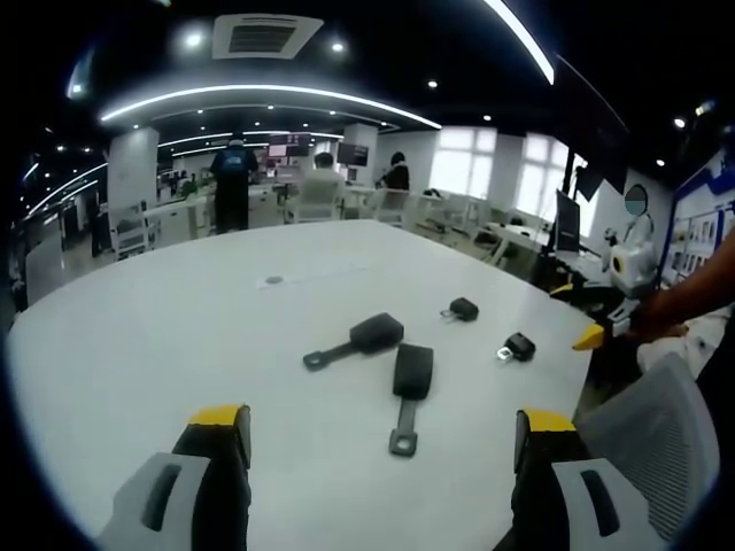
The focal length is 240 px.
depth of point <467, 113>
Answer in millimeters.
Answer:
Around 3063 millimeters
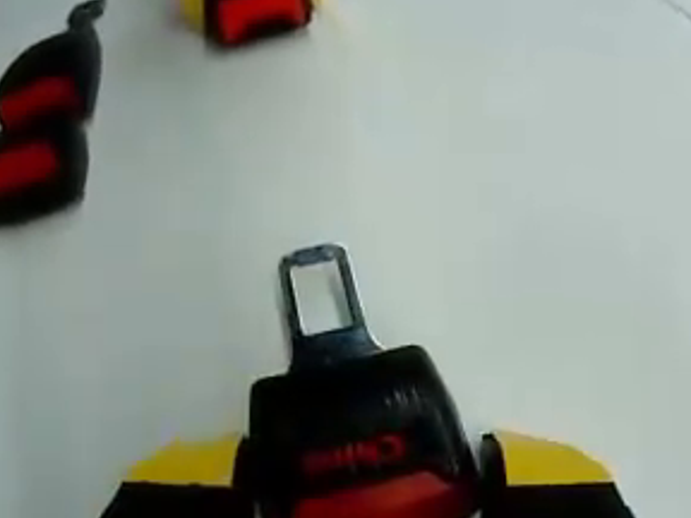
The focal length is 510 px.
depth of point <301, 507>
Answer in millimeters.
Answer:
Around 102 millimeters
